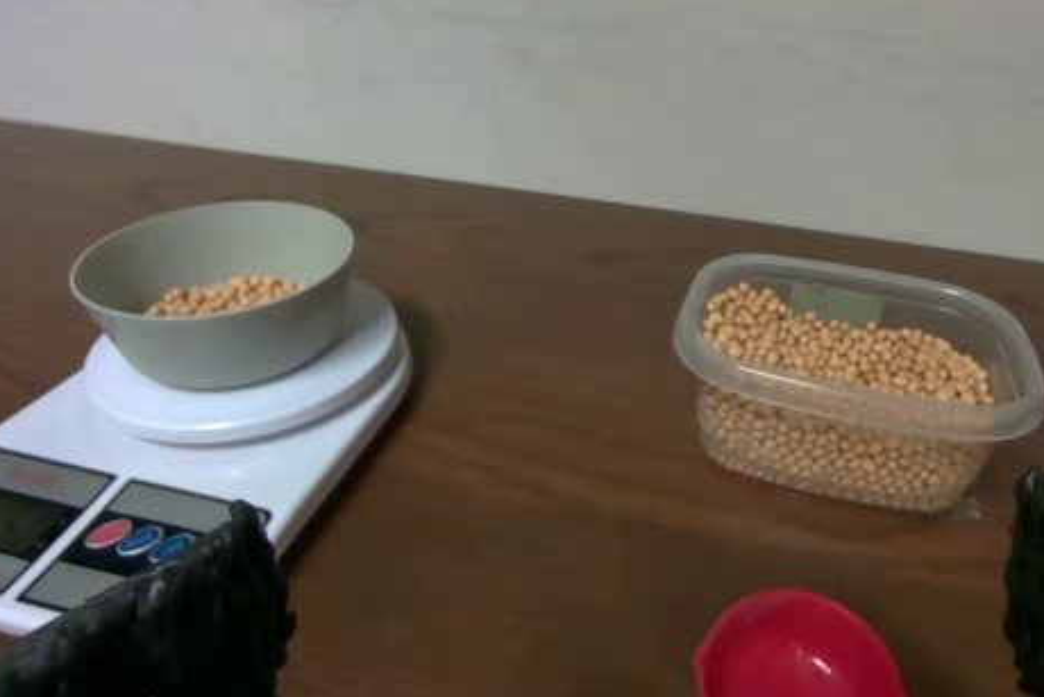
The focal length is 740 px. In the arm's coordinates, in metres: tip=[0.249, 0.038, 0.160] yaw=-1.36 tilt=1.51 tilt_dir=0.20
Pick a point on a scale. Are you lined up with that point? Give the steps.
Scale: pixel (103, 477)
Spot straight below the gripper: below the picture
Error right in the picture ≈ -0.207 m
Error up in the picture ≈ 0.164 m
Picture right, in the arm's axes = (cos(yaw), sin(yaw)) = (cos(-1.36), sin(-1.36)) = (0.209, -0.978)
Picture up, in the arm's axes = (-sin(yaw), cos(yaw)) = (0.978, 0.209)
Move = error right × picture right + error up × picture up = -0.207 × (0.209, -0.978) + 0.164 × (0.978, 0.209) = (0.117, 0.237) m
Target = tip + move = (0.249, 0.038) + (0.117, 0.237) = (0.366, 0.275) m
Distance to move = √(0.117² + 0.237²) = 0.264 m
Lined up (within 0.02 m)? 0.264 ≥ 0.02, so no
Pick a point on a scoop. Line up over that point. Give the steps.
Scoop: pixel (795, 661)
Spot straight below the gripper: below the picture
Error right in the picture ≈ 0.068 m
Error up in the picture ≈ 0.100 m
Picture right, in the arm's axes = (cos(yaw), sin(yaw)) = (cos(-1.36), sin(-1.36)) = (0.209, -0.978)
Picture up, in the arm's axes = (-sin(yaw), cos(yaw)) = (0.978, 0.209)
Move = error right × picture right + error up × picture up = 0.068 × (0.209, -0.978) + 0.100 × (0.978, 0.209) = (0.112, -0.046) m
Target = tip + move = (0.249, 0.038) + (0.112, -0.046) = (0.361, -0.008) m
Distance to move = √(0.112² + (-0.046)²) = 0.121 m
Lined up before the move (within 0.02 m)? 0.121 ≥ 0.02, so no
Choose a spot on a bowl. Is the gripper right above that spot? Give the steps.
Bowl: pixel (205, 244)
Spot straight below the gripper: below the picture
Error right in the picture ≈ -0.215 m
Error up in the picture ≈ 0.285 m
Picture right, in the arm's axes = (cos(yaw), sin(yaw)) = (cos(-1.36), sin(-1.36)) = (0.209, -0.978)
Picture up, in the arm's axes = (-sin(yaw), cos(yaw)) = (0.978, 0.209)
Move = error right × picture right + error up × picture up = -0.215 × (0.209, -0.978) + 0.285 × (0.978, 0.209) = (0.234, 0.270) m
Target = tip + move = (0.249, 0.038) + (0.234, 0.270) = (0.483, 0.308) m
Distance to move = √(0.234² + 0.270²) = 0.357 m
Lined up (within 0.02 m)? 0.357 ≥ 0.02, so no
